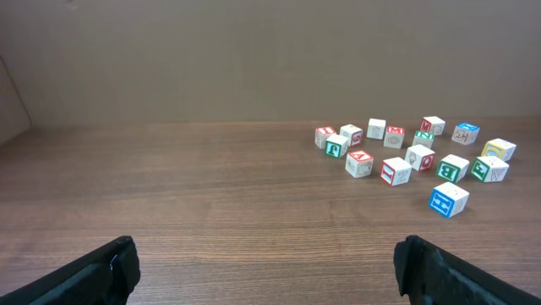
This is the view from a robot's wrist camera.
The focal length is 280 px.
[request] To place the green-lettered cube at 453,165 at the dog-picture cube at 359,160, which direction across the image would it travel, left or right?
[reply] Left
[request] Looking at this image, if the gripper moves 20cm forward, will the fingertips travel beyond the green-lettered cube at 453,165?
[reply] No
